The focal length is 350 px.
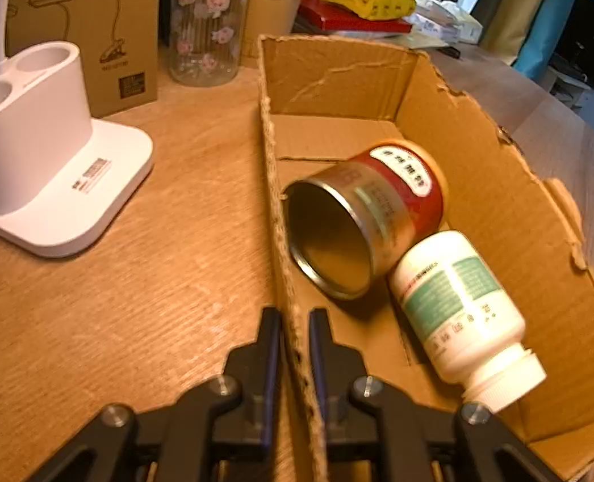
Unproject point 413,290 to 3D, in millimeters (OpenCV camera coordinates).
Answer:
(47, 20, 134)

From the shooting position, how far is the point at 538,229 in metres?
0.136

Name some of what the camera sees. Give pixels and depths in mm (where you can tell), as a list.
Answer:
- glass jar (206, 30)
- white pill bottle (457, 314): 115 mm
- lamp carton (66, 8): 144 mm
- open cardboard box (493, 184): 165 mm

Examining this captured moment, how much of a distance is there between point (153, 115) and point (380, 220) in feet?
0.637

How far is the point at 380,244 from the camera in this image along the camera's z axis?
0.125m

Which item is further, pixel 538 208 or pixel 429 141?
pixel 429 141

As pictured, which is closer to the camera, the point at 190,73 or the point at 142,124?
the point at 142,124

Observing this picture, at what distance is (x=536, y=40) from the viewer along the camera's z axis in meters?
0.796

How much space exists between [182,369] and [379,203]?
10.2 cm

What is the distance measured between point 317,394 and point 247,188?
14.4 centimetres

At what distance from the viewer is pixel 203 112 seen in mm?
244

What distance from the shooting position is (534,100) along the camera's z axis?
0.453 m

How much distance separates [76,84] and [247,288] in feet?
0.489

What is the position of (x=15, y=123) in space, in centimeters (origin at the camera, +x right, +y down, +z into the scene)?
(-13.4, -5.5, 11.8)

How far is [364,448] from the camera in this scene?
6.7 centimetres

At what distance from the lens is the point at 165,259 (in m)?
0.160

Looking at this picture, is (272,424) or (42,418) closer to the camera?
(272,424)

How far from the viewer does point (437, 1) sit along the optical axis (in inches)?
21.67
